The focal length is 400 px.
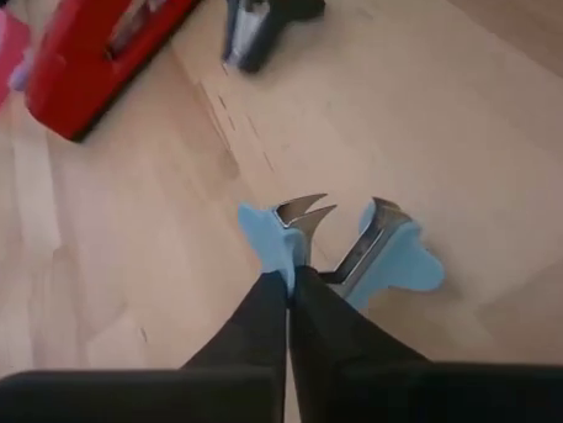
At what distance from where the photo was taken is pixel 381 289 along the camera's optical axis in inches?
5.18

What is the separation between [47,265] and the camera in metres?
0.260

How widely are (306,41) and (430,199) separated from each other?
102mm

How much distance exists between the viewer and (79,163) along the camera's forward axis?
10.83 inches

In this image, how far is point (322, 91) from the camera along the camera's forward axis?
0.183 m

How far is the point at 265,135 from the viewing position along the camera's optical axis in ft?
0.631

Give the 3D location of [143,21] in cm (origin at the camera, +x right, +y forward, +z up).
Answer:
(-8.7, 24.5, 11.9)

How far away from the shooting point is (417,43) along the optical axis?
0.543 ft

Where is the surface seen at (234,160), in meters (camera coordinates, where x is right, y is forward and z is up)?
(-0.024, 0.198, 0.025)

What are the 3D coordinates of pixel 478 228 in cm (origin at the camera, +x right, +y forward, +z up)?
(6.4, 13.5, -0.6)

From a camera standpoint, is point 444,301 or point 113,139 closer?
point 444,301

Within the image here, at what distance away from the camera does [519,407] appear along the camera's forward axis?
0.037 meters

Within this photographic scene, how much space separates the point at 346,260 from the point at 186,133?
0.433ft

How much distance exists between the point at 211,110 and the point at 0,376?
0.751 feet

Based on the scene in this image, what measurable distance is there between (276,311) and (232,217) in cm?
11.4

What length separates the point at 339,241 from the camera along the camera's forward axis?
0.518 feet

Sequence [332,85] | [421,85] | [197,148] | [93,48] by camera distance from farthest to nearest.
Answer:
[93,48], [197,148], [332,85], [421,85]

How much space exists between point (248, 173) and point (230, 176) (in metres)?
0.011

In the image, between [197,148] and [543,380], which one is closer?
[543,380]

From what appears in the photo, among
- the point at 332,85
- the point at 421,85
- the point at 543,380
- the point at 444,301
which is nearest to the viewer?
the point at 543,380

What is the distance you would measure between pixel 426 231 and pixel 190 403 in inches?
4.86

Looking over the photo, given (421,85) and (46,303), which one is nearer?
(421,85)

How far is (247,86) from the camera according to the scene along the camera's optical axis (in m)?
0.208
